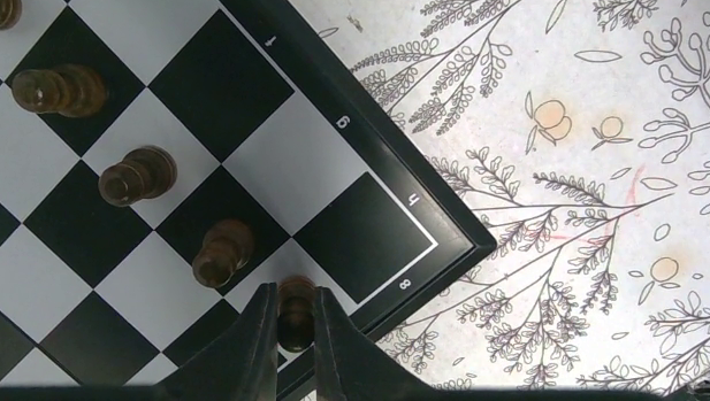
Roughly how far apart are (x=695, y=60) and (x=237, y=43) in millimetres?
140

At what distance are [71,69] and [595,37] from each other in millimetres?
156

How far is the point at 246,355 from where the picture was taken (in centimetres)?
8.8

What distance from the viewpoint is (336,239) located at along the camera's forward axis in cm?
15.6

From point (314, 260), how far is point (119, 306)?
69 millimetres

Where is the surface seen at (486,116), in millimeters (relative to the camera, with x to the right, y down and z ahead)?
(42, -27, 166)

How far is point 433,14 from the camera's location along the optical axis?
0.521 ft

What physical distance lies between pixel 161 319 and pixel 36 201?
0.056m

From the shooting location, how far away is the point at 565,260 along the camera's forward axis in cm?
17.8

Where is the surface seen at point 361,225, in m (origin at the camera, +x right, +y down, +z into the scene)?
(0.002, 0.008, 0.156)

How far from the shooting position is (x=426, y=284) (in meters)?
0.161

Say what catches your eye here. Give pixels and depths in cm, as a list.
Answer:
- board (356, 148): 15.0 cm
- dark brown pawn (296, 303): 13.7 cm

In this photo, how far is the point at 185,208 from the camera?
0.152 metres

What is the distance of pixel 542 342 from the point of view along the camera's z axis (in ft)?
0.605

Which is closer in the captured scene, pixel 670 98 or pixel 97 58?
pixel 97 58

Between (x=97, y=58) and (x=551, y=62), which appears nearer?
(x=97, y=58)

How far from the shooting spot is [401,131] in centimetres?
15.1

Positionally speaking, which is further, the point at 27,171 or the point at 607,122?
the point at 607,122
